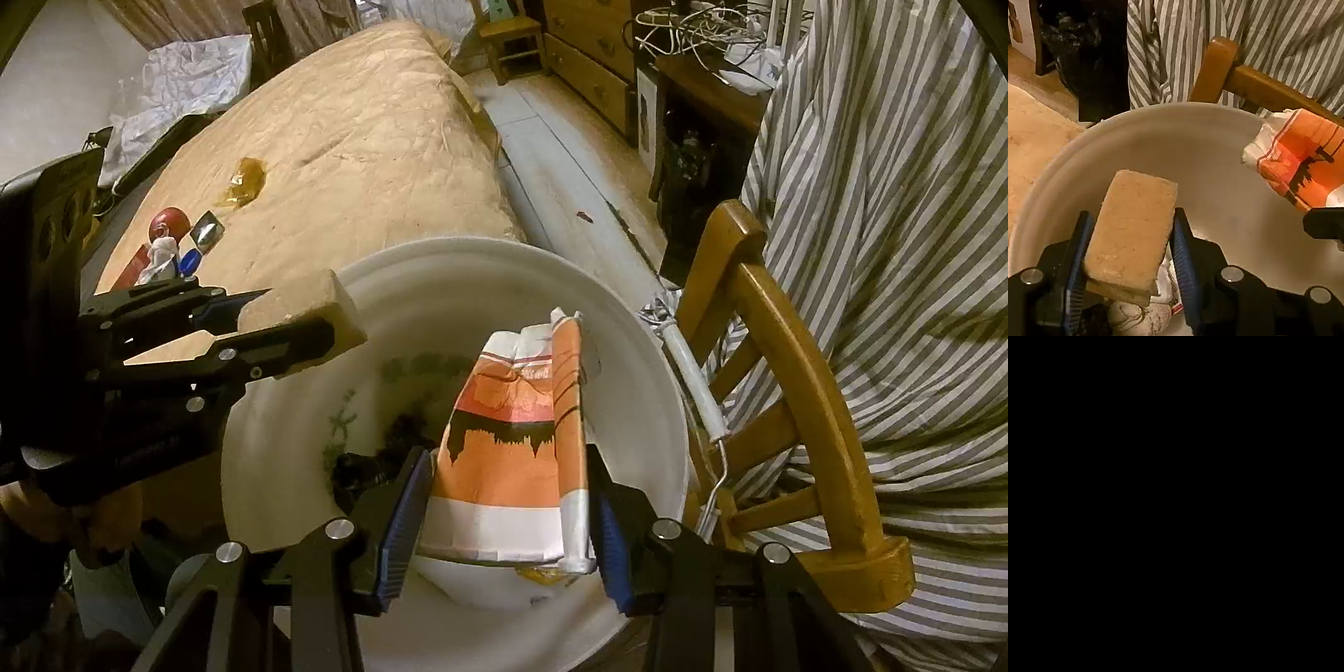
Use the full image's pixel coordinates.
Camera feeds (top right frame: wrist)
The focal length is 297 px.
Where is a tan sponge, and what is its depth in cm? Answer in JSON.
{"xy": [1132, 228], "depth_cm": 9.9}
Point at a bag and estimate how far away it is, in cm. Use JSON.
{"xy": [1318, 168], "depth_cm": 15.1}
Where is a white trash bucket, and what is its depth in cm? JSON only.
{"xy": [1081, 148], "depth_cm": 18.9}
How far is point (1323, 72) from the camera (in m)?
0.527
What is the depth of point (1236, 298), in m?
0.068
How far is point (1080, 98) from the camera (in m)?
0.844
